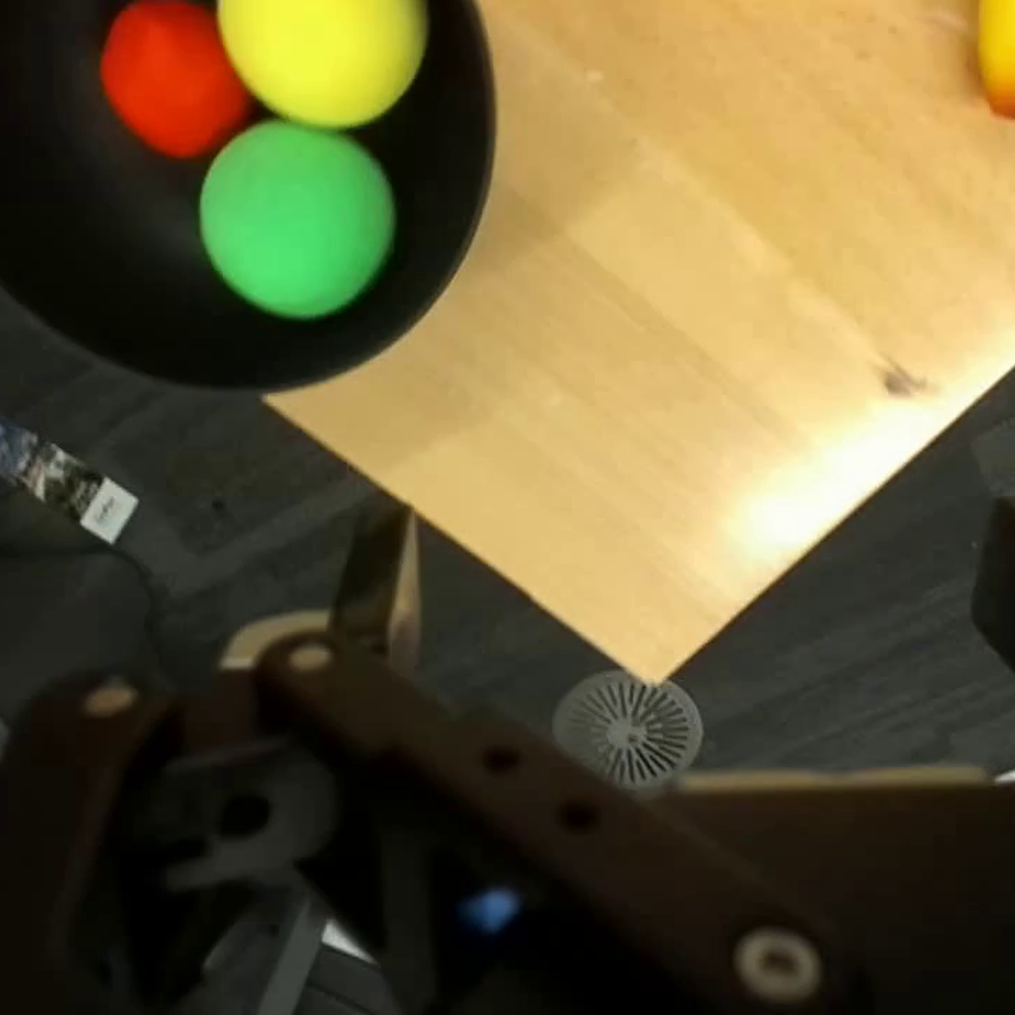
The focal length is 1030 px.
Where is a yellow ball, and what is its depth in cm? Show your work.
Position in the image: (324, 55)
Edge pixels: (233, 64), (420, 64)
Size in the image = 420 - 233 = 187 px
Physical size ≈ 5.4 cm
Depth = focal length * physical size / size in the image = 1030 * 5.4 / 187 = 29.7 cm
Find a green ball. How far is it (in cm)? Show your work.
Position in the image: (295, 219)
Edge pixels: (198, 201), (394, 243)
Size in the image = sqrt((394 - 198)^2 + (243 - 201)^2) = 200 px
Physical size ≈ 6.0 cm
Depth = focal length * physical size / size in the image = 1030 * 6.0 / 200 = 30.9 cm
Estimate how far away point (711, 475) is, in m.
0.394
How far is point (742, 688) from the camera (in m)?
1.400
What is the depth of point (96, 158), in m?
0.338
